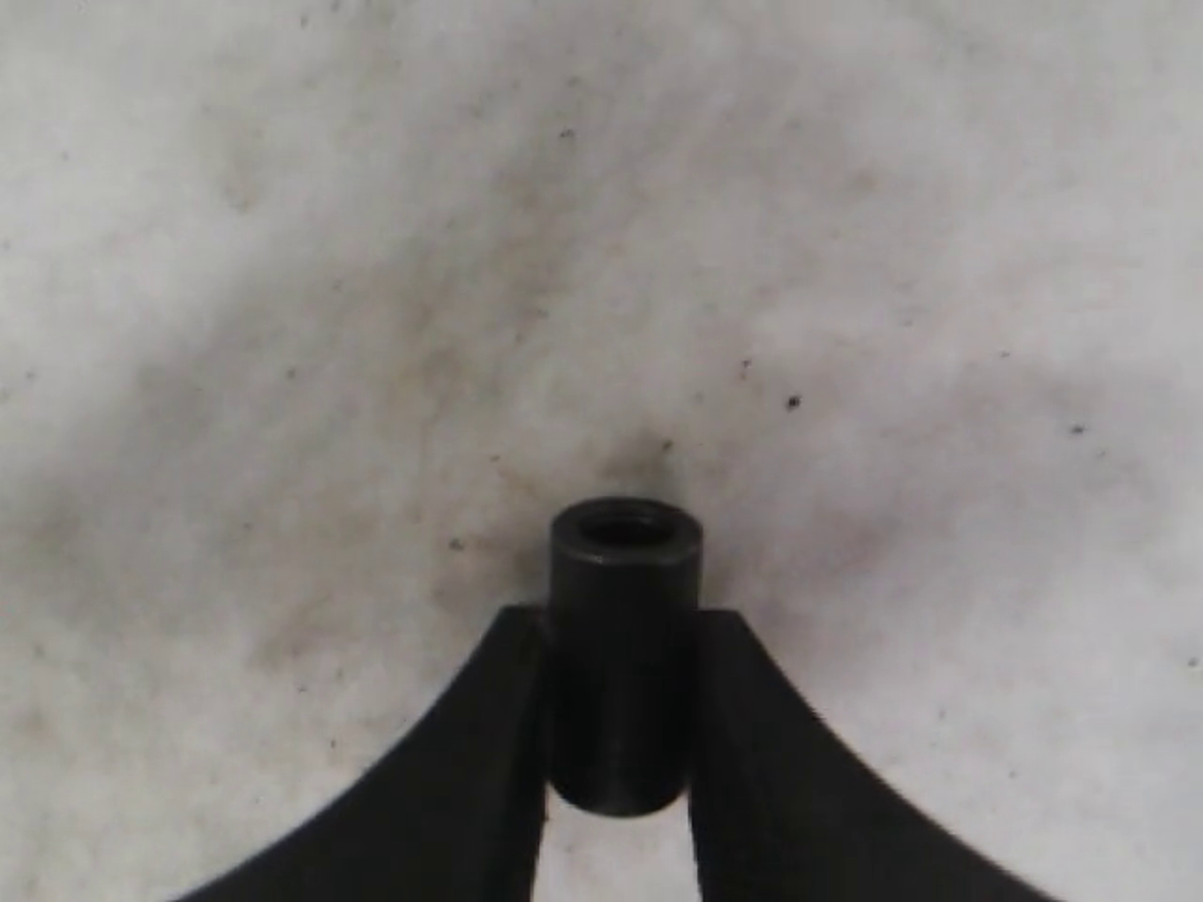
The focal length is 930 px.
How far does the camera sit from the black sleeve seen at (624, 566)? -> 99 millimetres
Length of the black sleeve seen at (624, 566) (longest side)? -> 36 millimetres
